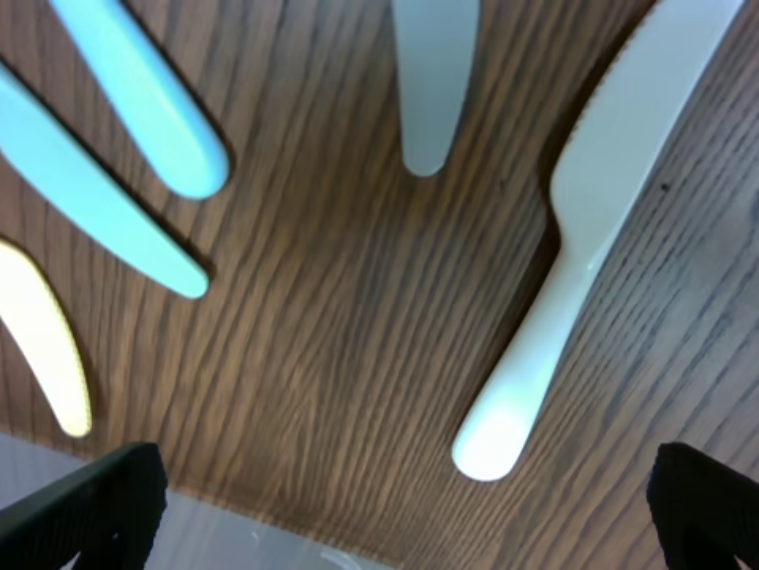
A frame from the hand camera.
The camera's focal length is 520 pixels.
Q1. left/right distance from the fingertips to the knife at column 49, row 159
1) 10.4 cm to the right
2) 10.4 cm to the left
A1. 2)

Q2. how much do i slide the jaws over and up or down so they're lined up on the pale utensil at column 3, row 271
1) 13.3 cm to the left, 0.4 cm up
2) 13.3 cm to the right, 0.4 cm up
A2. 1)

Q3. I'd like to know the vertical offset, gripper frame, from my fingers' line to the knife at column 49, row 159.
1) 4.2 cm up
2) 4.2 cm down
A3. 1)

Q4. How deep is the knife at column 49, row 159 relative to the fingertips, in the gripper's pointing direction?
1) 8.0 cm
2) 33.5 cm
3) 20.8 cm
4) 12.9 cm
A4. 1)

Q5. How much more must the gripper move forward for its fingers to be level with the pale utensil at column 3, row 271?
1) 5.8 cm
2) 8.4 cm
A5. 2)

